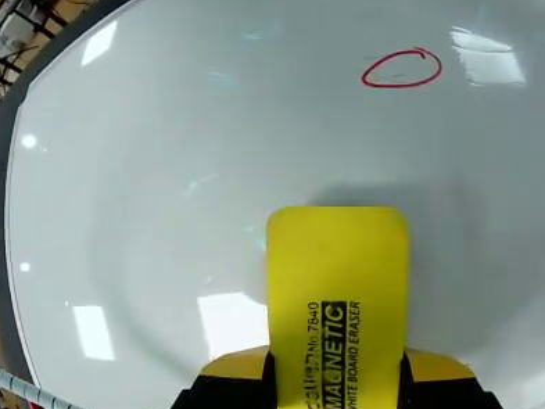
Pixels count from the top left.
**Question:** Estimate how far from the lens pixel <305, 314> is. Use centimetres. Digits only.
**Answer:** 8.7

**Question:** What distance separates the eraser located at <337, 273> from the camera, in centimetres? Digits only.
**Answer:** 8.6

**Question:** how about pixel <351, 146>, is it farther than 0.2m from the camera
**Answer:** no

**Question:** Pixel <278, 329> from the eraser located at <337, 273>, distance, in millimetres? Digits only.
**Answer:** 27

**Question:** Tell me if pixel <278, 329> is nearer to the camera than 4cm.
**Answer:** no

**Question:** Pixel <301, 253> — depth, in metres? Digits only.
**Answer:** 0.090

